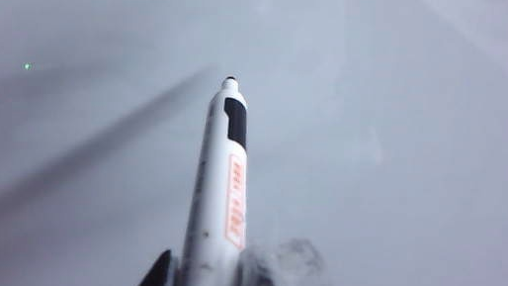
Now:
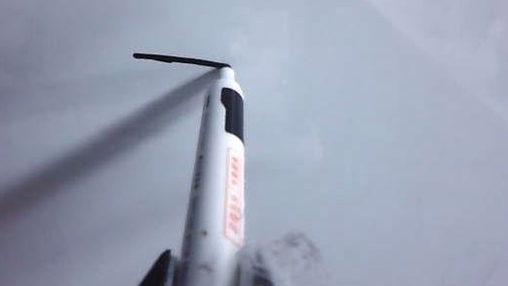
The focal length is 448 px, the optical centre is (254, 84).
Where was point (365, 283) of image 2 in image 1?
[433, 272]
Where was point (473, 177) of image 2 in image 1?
out of view
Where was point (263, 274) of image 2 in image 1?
on the gripper
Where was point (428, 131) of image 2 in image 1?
[488, 138]
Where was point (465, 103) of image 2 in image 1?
out of view
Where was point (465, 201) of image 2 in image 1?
out of view
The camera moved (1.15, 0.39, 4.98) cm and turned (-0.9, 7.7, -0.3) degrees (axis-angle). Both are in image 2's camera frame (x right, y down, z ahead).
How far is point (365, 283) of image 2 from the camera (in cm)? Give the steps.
Match in image 1: (433, 272)
Lens distortion: small
Corrected for the turn = (433, 272) rotated by (0.9, -7.7, 0.3) degrees = (365, 257)
Disparity in y = 257 - 283 = -26 px
Pixels from centre = 257 - 84 = 173 px
Depth = (focal length · move down - pixels from centre · move ahead) / disparity = (448 · 0.39 - 173 · 4.98) / (-26) = (174.72 - 861.54) / (-26) = -686.82 / (-26) = 26.4 cm
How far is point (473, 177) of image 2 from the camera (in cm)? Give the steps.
Match in image 1: out of view, so can't triangulate
Depth by eye ≈ 22.7 cm
